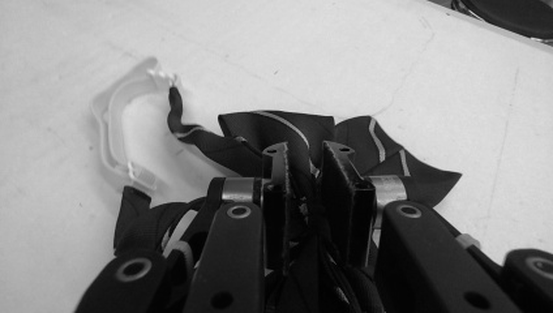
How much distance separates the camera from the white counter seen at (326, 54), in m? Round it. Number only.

0.22

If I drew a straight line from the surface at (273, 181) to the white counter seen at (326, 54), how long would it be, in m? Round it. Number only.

0.16

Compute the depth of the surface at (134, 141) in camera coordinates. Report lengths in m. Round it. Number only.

0.15

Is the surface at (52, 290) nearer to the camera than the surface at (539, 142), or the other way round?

surface at (52, 290)

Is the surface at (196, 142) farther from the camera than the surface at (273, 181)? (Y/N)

Y

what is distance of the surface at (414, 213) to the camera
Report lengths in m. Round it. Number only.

0.07

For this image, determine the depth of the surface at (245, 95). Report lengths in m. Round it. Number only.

0.18

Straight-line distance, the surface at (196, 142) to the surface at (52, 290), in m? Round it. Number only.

0.08

